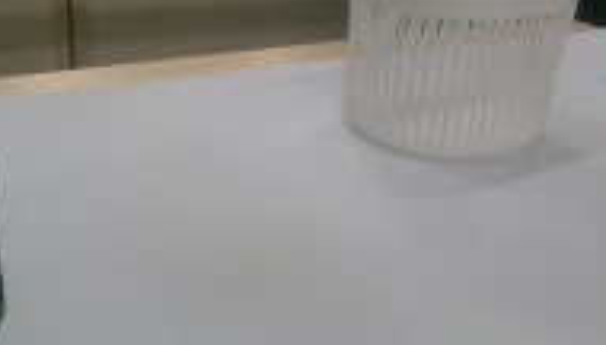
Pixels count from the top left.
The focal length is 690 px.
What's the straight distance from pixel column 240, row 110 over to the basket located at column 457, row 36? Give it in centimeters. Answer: 14.1cm
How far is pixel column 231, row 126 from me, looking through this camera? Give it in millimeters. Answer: 405mm
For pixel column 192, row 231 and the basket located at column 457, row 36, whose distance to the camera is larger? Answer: the basket located at column 457, row 36
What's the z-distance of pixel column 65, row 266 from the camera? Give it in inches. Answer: 10.8in
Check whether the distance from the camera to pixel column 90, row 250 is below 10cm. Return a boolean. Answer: false
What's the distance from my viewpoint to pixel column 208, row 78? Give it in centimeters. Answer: 46.7cm
